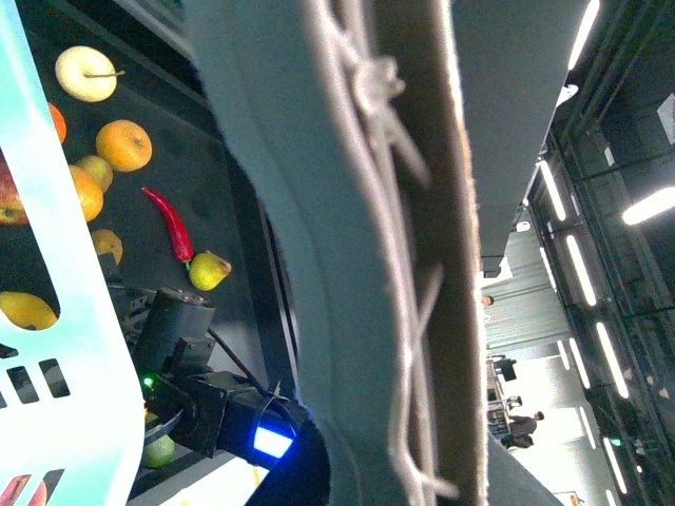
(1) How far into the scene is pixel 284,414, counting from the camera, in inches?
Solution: Looks like 14.3 in.
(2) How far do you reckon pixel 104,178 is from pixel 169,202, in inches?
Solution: Estimated: 6.4 in.
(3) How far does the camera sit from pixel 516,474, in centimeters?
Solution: Roughly 6.1 cm from the viewpoint.
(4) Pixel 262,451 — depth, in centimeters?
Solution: Depth: 35.8 cm.
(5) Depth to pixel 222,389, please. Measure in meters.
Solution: I'd say 0.373 m.
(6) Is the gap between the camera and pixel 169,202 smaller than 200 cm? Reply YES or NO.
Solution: YES
